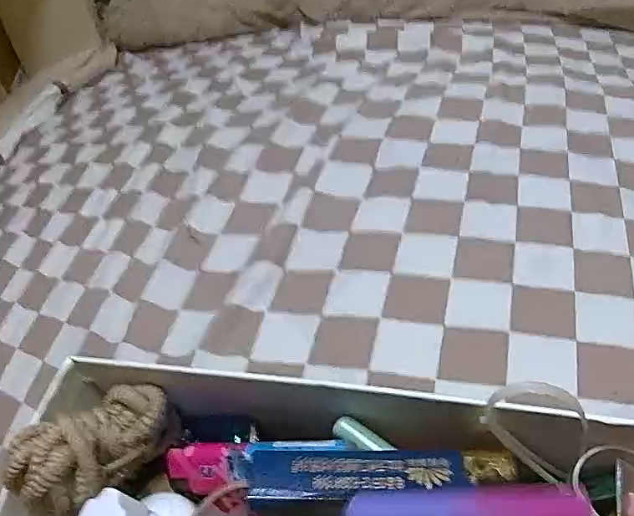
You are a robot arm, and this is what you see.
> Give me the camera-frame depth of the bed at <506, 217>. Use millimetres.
350
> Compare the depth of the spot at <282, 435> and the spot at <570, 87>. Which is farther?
spot at <570, 87>
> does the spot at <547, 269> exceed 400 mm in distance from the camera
No.
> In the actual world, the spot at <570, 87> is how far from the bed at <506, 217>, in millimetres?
223
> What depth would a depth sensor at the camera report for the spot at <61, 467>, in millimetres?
161
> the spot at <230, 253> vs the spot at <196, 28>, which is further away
spot at <196, 28>
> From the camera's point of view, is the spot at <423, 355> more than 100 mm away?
Yes.
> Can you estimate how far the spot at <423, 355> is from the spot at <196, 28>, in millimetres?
689
